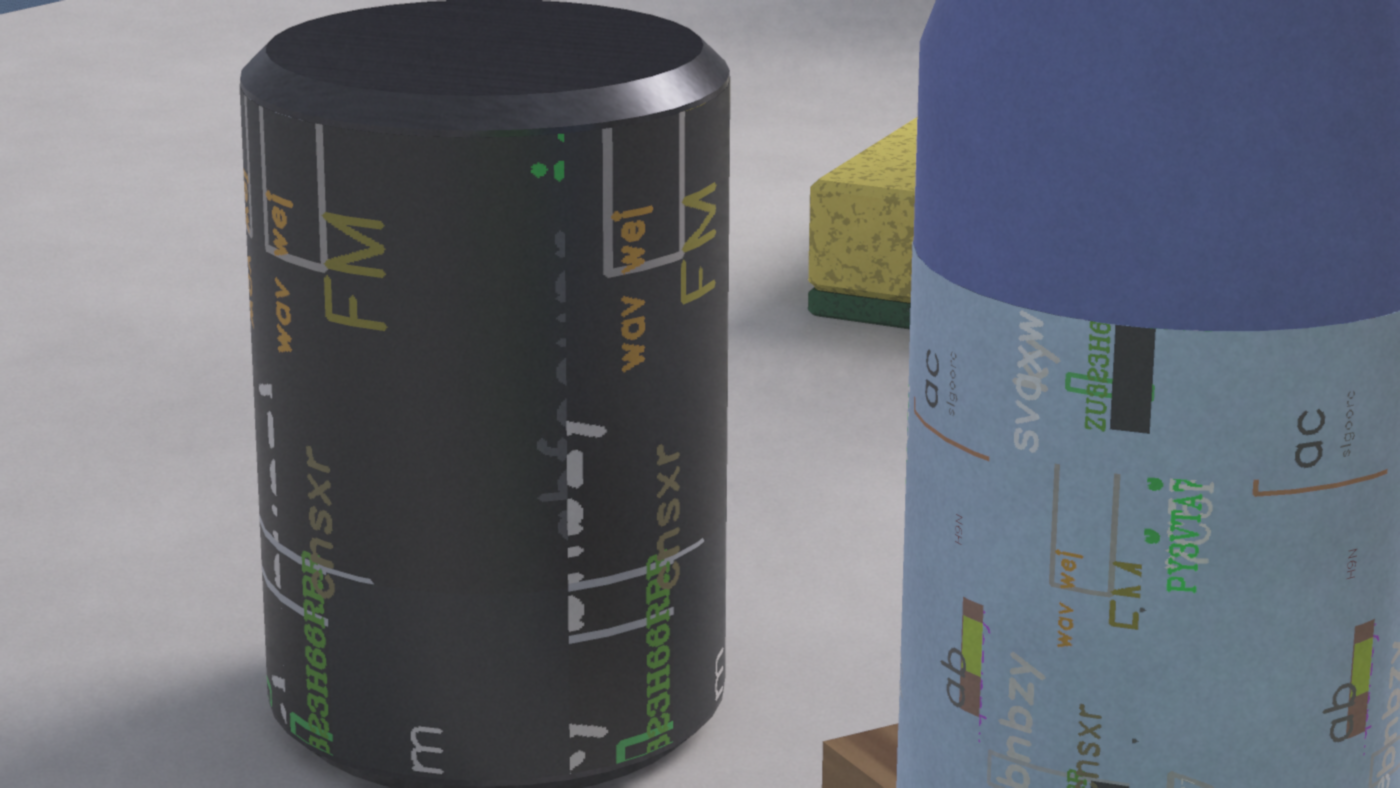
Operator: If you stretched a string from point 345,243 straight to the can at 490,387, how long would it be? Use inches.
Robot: 1.2 inches
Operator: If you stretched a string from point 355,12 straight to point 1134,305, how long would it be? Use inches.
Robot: 7.9 inches
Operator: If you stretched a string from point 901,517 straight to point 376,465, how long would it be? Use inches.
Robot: 6.1 inches
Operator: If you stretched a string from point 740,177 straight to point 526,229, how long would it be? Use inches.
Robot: 14.9 inches
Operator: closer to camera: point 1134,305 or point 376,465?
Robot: Point 1134,305
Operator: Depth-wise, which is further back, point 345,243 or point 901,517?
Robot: Point 901,517
